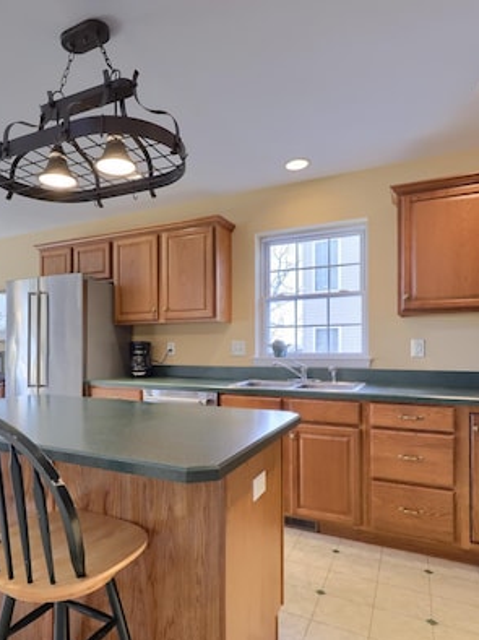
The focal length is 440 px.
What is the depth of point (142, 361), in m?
3.945
